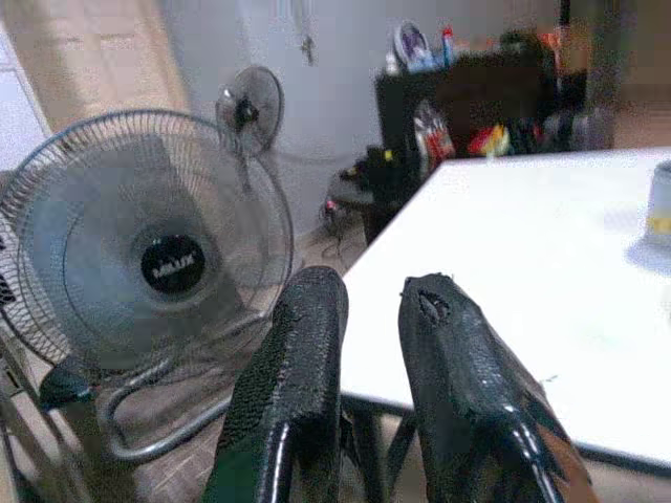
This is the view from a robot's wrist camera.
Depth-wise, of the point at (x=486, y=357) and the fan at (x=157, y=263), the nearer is the point at (x=486, y=357).
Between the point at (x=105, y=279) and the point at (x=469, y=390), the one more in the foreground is the point at (x=469, y=390).
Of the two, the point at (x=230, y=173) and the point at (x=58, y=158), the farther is the point at (x=230, y=173).
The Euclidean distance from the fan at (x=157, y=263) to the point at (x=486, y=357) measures 61.9 centimeters.
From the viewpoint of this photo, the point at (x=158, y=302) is 63.1 centimeters away.
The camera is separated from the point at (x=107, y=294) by 60.3 centimeters.
